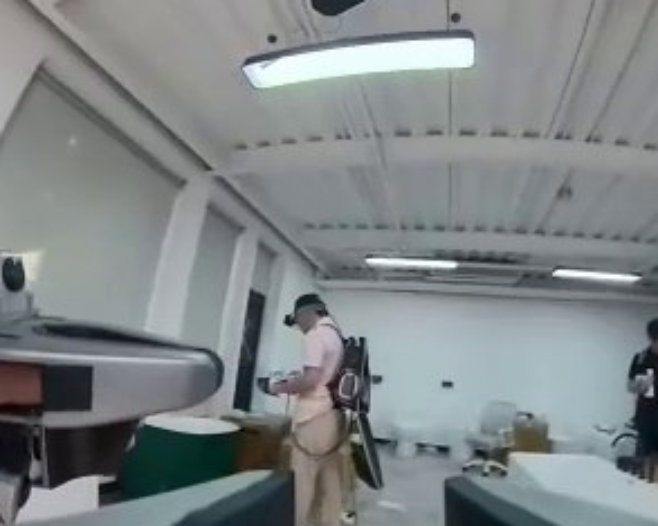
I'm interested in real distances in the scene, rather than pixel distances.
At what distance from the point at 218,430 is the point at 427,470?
2730 mm

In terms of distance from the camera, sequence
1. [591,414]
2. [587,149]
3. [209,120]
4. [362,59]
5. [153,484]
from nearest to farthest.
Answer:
[362,59], [153,484], [587,149], [209,120], [591,414]

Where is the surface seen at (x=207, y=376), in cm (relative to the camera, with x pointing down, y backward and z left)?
(5.5, -15.8, 6.1)

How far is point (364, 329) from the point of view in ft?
17.857

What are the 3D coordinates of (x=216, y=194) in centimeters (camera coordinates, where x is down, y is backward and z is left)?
(-71.1, -342.9, 114.8)

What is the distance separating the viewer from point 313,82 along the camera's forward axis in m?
2.271

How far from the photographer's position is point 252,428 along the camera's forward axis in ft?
9.483

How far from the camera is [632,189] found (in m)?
2.480

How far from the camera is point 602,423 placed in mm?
3852

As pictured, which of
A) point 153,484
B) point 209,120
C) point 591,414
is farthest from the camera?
point 591,414

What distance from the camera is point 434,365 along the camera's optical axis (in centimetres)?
493.5

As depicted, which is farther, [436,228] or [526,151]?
[436,228]

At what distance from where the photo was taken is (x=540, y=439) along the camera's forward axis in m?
3.609

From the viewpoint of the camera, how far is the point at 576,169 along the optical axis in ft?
8.231

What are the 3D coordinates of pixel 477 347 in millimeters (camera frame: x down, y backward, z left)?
(1271, -4780, -2282)

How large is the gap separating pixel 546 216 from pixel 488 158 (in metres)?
1.483

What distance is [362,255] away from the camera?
16.945ft

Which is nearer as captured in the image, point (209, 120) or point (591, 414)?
point (209, 120)

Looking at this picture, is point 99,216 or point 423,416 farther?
point 423,416

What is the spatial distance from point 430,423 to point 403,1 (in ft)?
16.920

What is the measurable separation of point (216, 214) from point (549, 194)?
345.4cm

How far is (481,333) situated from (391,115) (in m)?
3.713

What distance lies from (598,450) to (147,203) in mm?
6374
